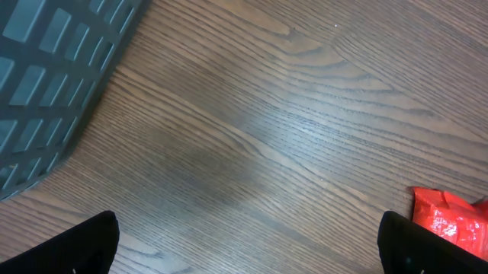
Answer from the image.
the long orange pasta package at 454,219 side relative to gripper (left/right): Right
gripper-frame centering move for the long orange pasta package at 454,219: Right by 215 millimetres and down by 114 millimetres
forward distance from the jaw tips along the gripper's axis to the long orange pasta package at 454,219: 118 millimetres
